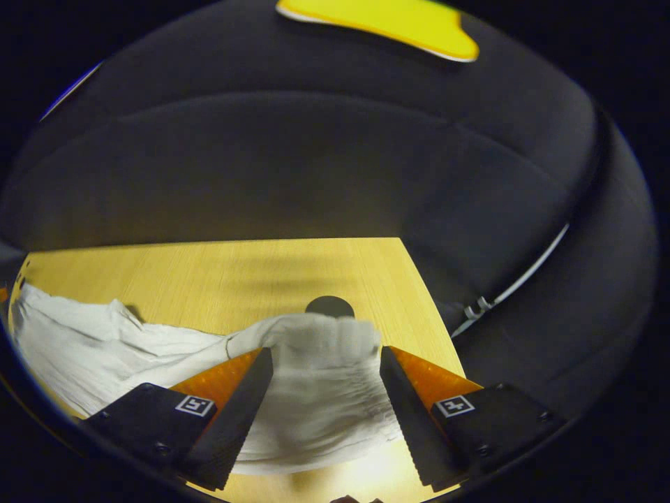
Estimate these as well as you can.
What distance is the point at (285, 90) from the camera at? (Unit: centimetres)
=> about 13.9 cm
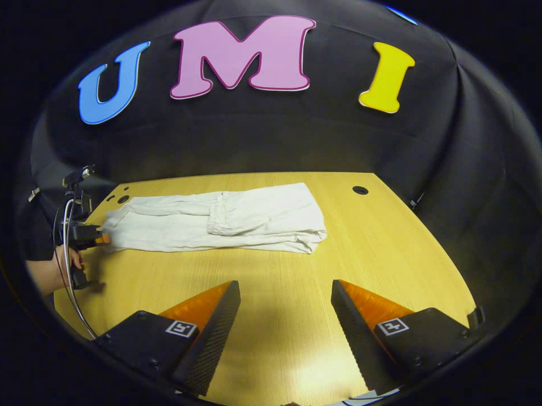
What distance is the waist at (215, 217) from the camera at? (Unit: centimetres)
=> about 43.1 cm
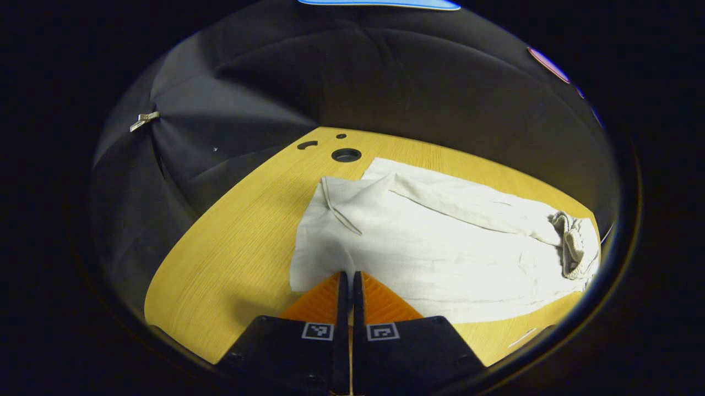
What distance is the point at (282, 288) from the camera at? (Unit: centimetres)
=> about 14.2 cm
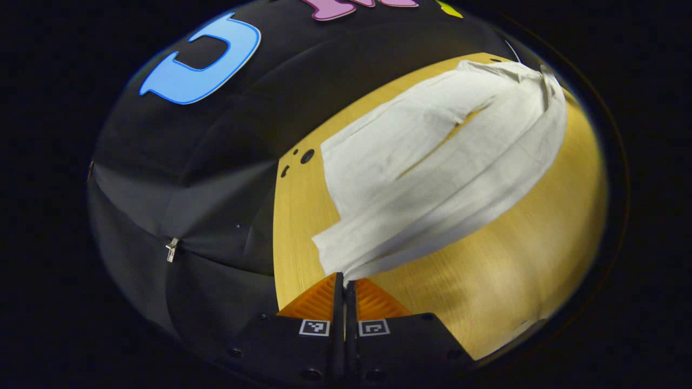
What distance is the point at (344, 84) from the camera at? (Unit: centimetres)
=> about 39.0 cm
